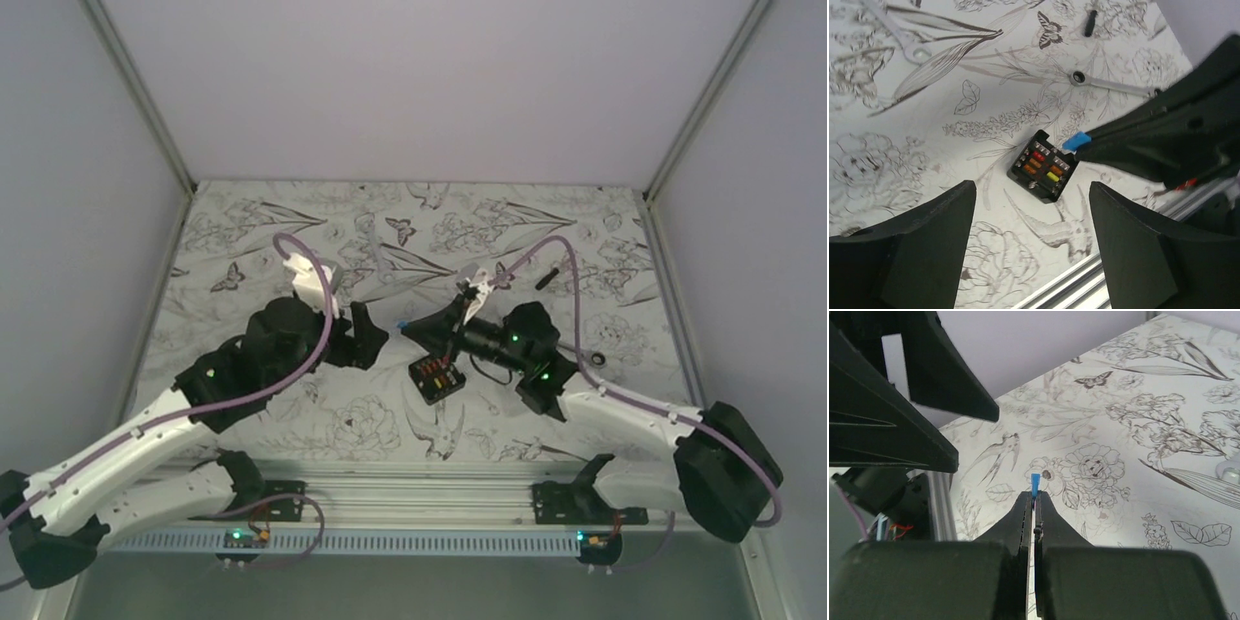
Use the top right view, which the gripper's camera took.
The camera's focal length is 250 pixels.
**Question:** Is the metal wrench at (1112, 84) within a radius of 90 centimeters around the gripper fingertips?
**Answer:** Yes

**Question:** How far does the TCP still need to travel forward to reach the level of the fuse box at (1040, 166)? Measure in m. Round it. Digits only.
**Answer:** 0.16

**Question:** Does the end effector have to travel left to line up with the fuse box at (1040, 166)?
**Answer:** No

